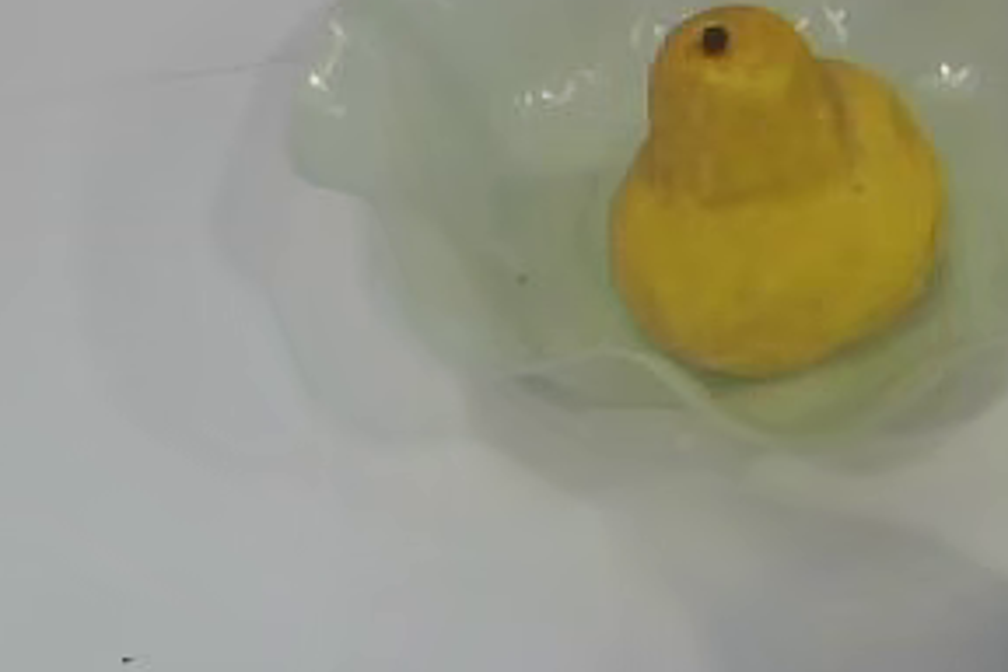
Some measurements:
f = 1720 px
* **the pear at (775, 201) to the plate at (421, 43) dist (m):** 0.117
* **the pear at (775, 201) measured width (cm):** 6.8
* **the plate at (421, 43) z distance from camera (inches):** 17.0
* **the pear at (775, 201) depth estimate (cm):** 36.0
